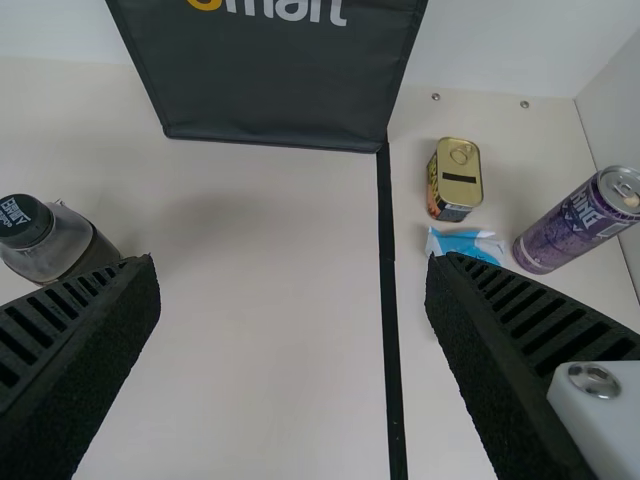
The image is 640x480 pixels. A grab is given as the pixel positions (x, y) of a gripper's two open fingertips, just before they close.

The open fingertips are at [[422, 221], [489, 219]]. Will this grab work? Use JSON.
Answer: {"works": false, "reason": "slips"}

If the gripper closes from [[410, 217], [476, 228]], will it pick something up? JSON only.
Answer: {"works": false, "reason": "slips"}

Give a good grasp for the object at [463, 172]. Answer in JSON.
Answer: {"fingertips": [[417, 198], [484, 199]]}

